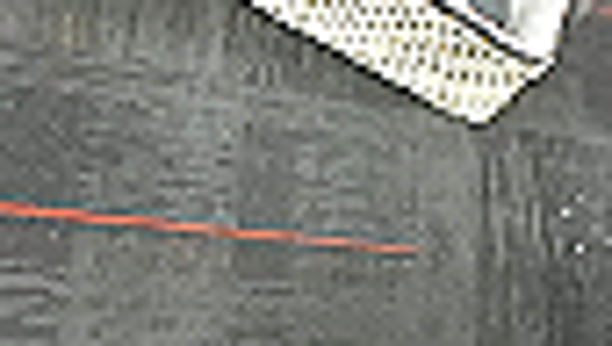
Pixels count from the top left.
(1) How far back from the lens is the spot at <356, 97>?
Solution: about 86 centimetres
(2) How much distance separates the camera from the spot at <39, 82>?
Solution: about 77 centimetres
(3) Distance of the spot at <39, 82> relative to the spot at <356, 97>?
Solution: about 37 centimetres
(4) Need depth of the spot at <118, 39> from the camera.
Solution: about 81 centimetres
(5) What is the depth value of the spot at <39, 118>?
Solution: about 75 centimetres
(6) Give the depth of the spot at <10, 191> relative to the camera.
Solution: about 72 centimetres
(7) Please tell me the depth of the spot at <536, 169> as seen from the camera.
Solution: about 89 centimetres
